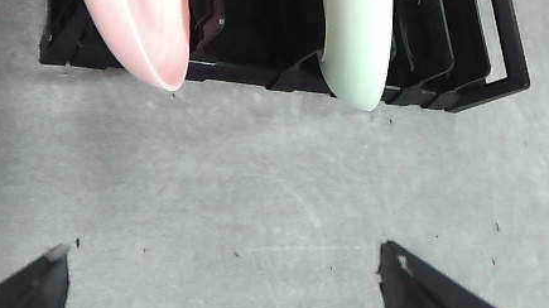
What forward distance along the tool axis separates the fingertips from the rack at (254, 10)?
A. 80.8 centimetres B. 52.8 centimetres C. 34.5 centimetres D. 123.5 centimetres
C
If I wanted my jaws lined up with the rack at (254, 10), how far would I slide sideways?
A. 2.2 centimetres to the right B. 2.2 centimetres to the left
A
